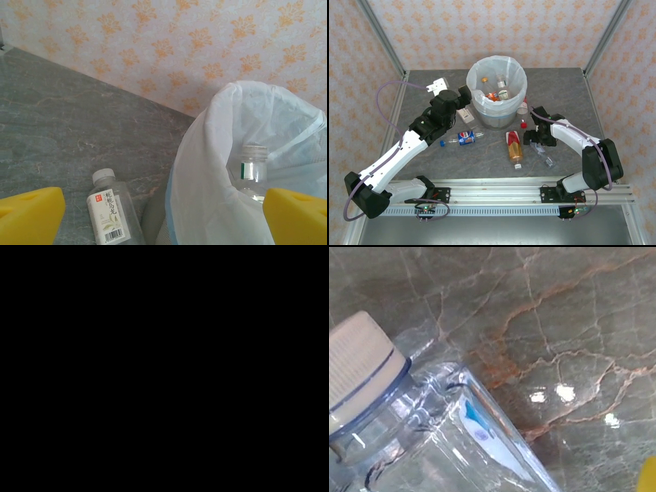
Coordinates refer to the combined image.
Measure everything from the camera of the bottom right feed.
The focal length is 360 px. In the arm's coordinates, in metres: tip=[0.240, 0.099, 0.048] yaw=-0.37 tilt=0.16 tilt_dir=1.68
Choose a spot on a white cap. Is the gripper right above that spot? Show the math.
White cap: at (337, 376)
Where the gripper would land: (465, 405)
Error right in the picture: about -0.031 m
Error up in the picture: about 0.024 m
Picture right, in the arm's axes = (cos(yaw), sin(yaw)) = (cos(-0.37), sin(-0.37)) = (0.932, -0.362)
Picture up, in the arm's axes = (-sin(yaw), cos(yaw)) = (0.362, 0.932)
Move = error right * picture right + error up * picture up = -0.031 * (0.932, -0.362) + 0.024 * (0.362, 0.932) = (-0.020, 0.034) m
Target = tip + move = (0.240, 0.099) + (-0.020, 0.034) = (0.220, 0.133) m
Distance to move = sqrt((-0.020)^2 + 0.034^2) = 0.039 m
Lined up (within 0.02 m)? 0.039 >= 0.02, so no
